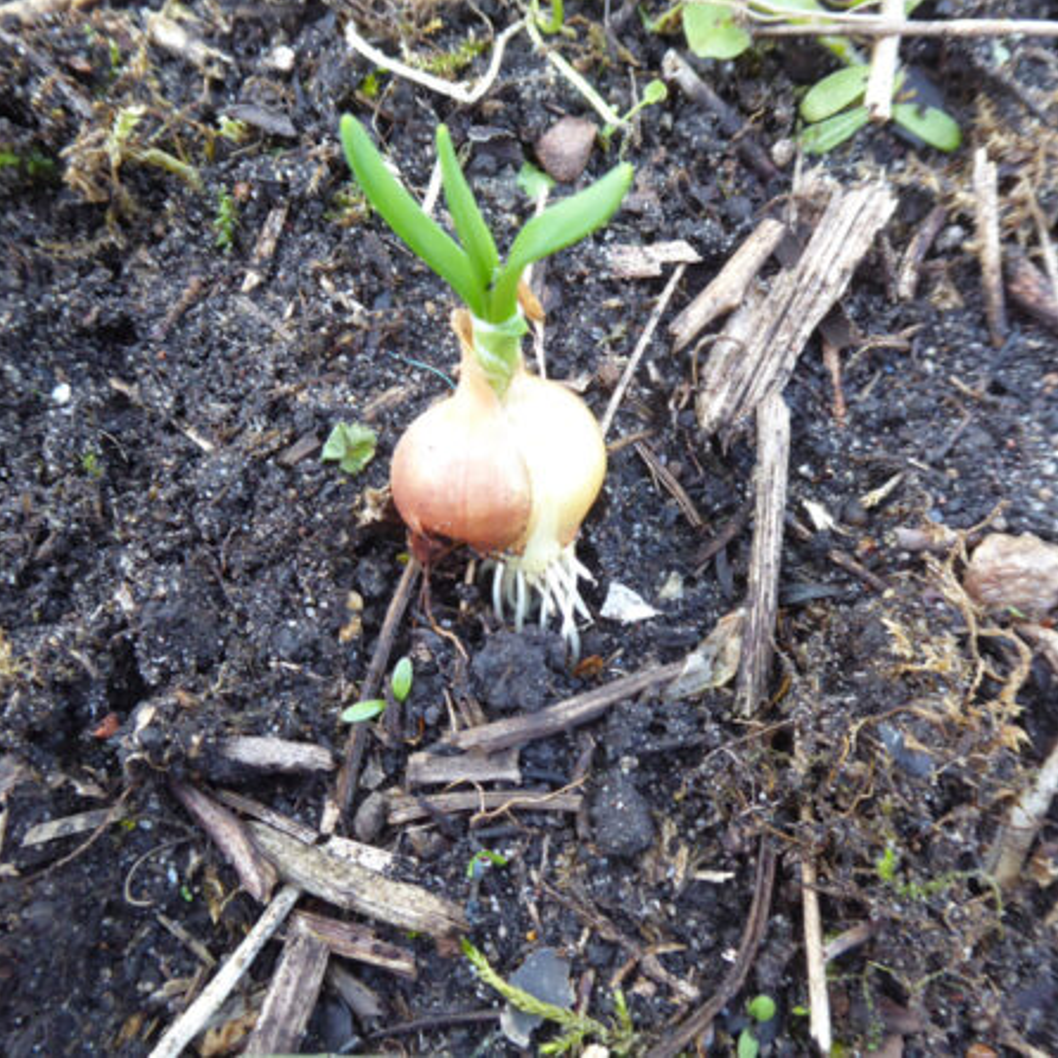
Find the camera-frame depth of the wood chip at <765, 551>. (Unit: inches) 6.0
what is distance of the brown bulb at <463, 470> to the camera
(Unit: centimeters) 12.8
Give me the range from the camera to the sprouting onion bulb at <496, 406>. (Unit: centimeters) 12.8
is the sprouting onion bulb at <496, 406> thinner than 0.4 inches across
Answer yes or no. no
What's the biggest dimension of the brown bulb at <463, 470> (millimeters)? 26
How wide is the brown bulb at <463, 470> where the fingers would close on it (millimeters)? 17
